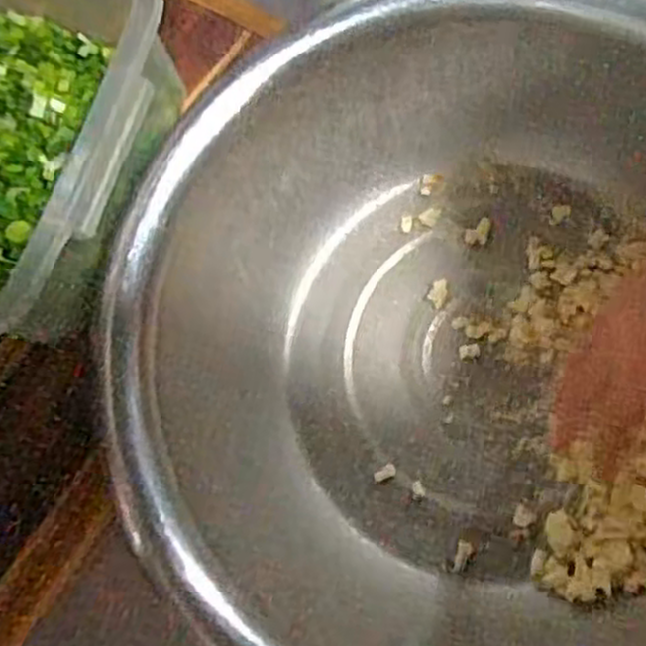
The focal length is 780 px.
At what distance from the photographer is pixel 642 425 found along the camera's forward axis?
0.505m

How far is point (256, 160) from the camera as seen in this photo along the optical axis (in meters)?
0.563

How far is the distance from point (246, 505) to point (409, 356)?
15.1 centimetres

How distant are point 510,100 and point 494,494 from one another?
0.938 feet

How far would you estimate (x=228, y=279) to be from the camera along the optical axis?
58.1 centimetres

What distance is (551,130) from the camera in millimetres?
562

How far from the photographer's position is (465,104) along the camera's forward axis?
56.8cm

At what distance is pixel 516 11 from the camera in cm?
49.5

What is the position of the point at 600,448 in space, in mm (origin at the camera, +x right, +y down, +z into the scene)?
(189, 86, 521)

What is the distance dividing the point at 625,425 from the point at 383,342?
0.182m

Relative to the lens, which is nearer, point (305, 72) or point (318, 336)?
point (305, 72)

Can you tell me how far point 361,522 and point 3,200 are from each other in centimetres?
32.4

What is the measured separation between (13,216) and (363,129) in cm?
24.5

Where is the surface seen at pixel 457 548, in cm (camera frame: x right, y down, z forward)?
(9.3, 15.1, 54.0)

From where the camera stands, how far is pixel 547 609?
50.3 cm

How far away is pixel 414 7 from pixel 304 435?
307mm

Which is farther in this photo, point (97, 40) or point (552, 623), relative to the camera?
point (97, 40)

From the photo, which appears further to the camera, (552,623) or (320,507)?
(320,507)

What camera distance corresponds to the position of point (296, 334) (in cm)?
60.0

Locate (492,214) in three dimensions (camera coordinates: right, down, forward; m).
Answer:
(0.134, -0.085, 0.598)

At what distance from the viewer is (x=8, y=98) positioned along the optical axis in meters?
0.567
